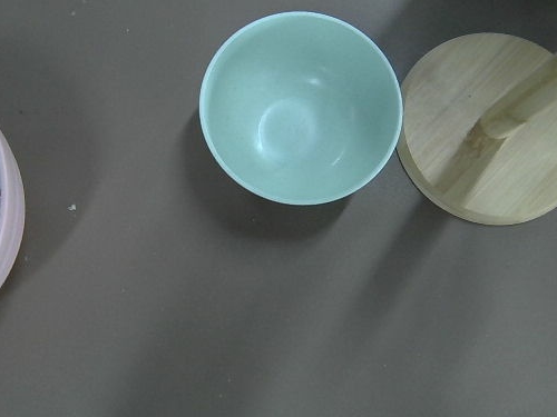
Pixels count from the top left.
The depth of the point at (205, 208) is 38.3 cm.
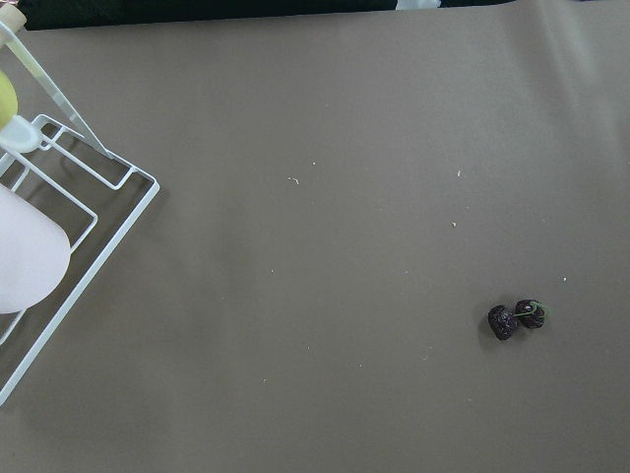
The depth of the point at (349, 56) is 49.2 cm.
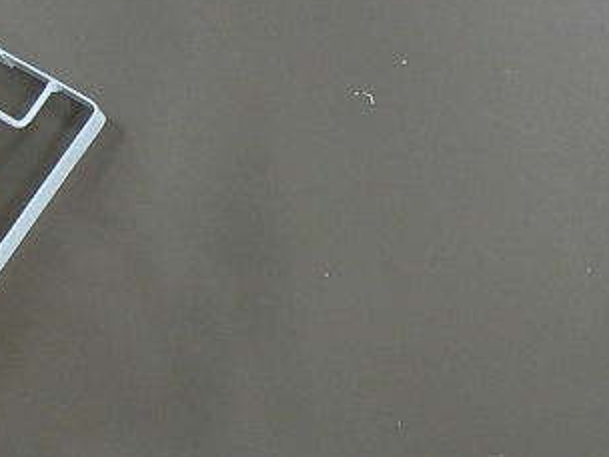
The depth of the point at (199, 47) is 47.6 cm.
